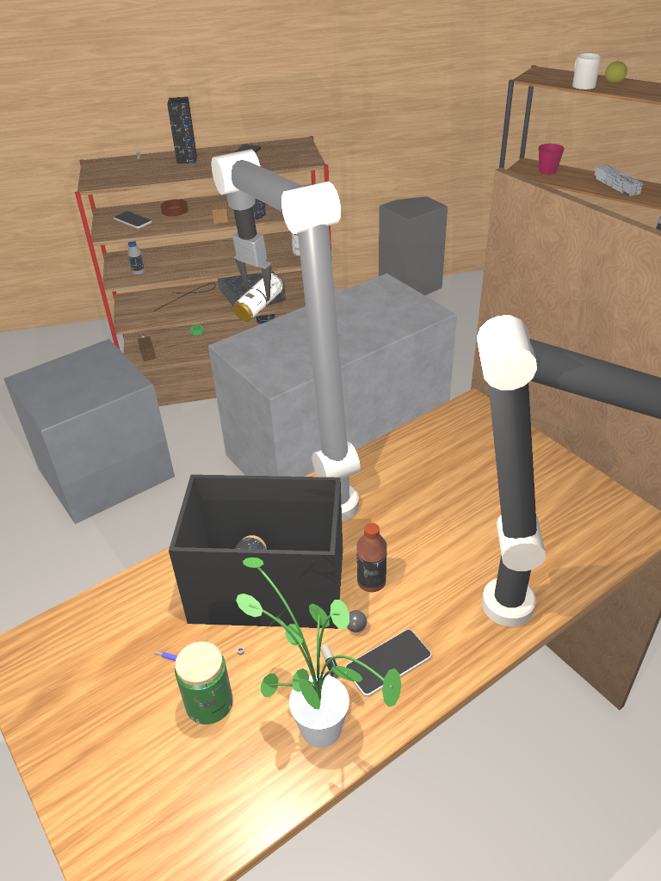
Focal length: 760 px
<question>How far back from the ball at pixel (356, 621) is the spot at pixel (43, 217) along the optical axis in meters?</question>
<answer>Roughly 1.97 meters.</answer>
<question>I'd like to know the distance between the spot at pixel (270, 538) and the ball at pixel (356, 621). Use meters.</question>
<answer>Roughly 0.28 meters.</answer>
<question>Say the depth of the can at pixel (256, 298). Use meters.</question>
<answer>Roughly 1.75 meters.</answer>
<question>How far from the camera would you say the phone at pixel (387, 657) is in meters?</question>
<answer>Roughly 1.44 meters.</answer>
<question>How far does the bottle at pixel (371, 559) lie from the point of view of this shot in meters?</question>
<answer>Roughly 1.50 meters.</answer>
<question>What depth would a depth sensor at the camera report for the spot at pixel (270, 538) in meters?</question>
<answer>Roughly 1.62 meters.</answer>
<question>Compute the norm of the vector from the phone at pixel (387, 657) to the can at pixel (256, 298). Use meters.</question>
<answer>Roughly 0.85 meters.</answer>
